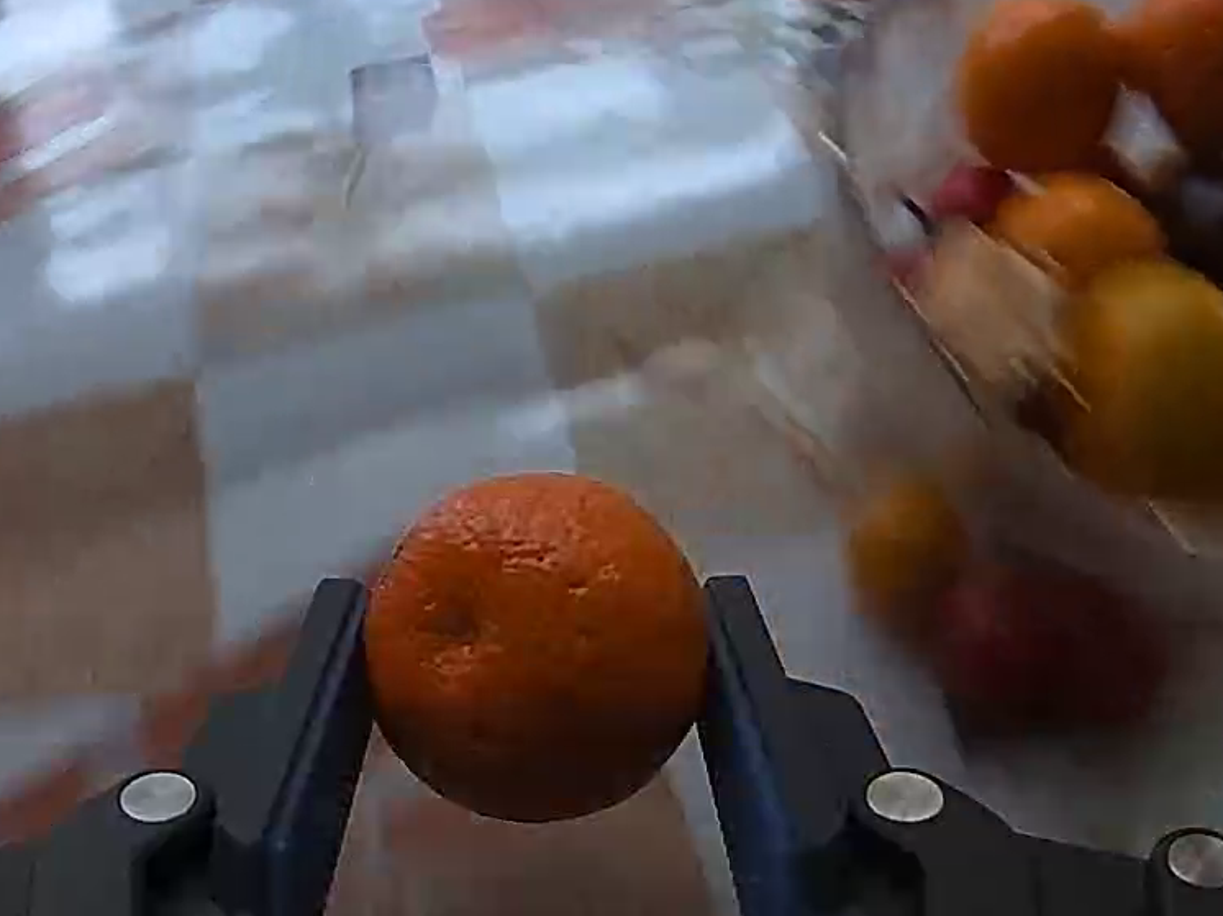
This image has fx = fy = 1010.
> If I'm looking through this camera, how far away is the orange at (536, 618), in mm? No need to be exact. Write numbers in words.
Ninety-six millimetres.
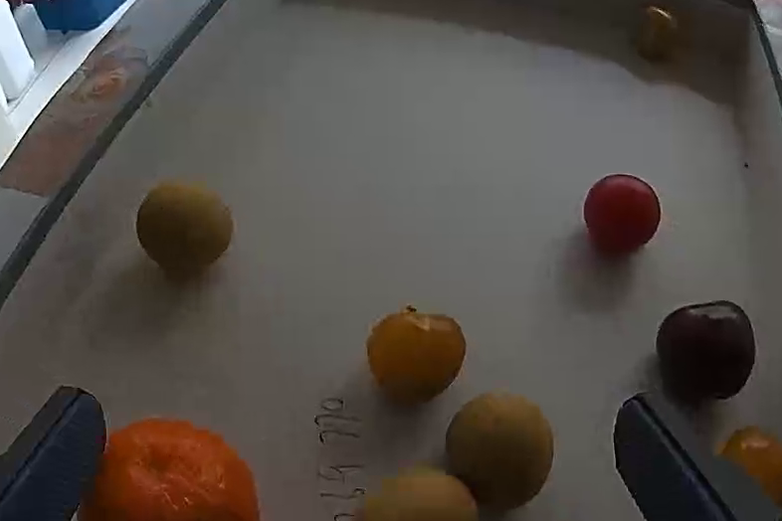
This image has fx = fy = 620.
> If I'm looking through this camera, how far away is the yellow fruit at (413, 351), in mm? No need to be exact. Write numbers in words.
One hundred thirty-four millimetres.
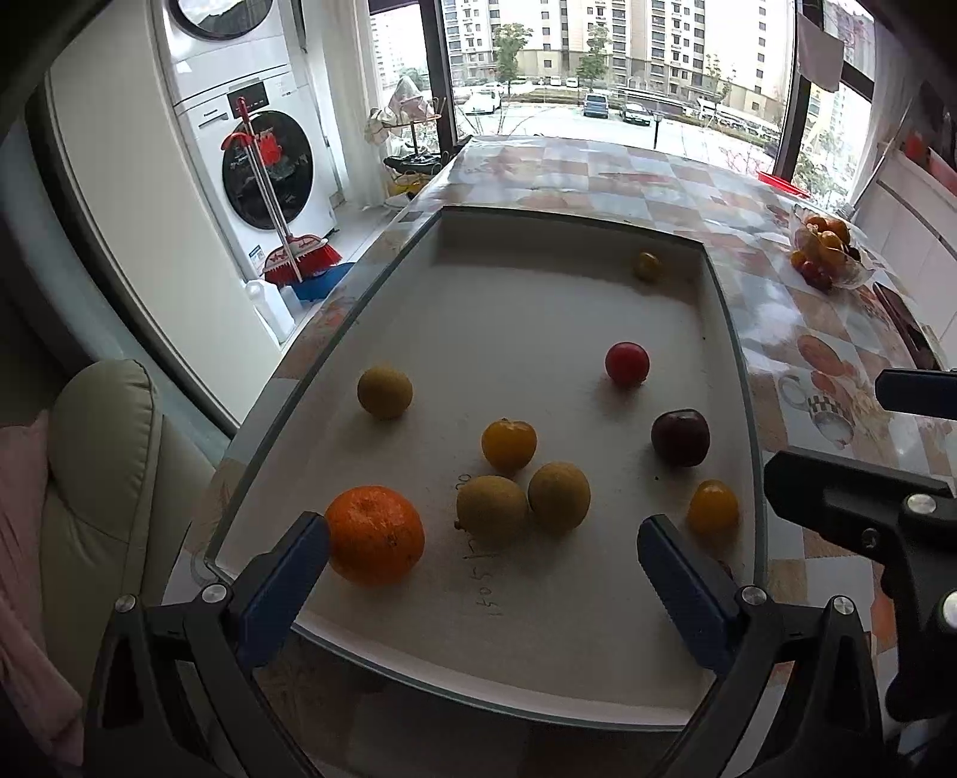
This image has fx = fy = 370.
> If I'm looking through this camera, how far away is the shallow tray at (503, 312), in mm? No need to be exact. Write numbers in words.
Two hundred twenty-three millimetres.
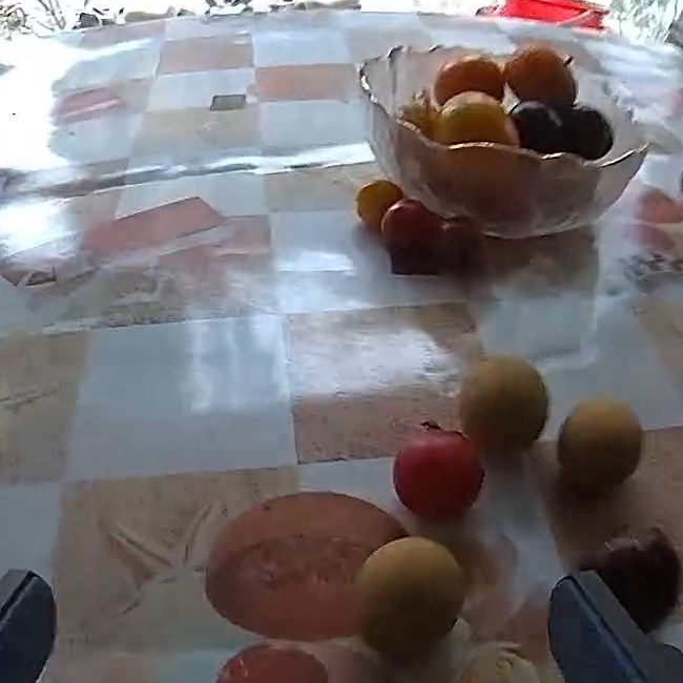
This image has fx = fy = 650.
> If I'm looking through this camera, how far away is the yellow-green fruit at (413, 579), in mm? No need to be exact. Write numbers in words.
One hundred twenty-eight millimetres.
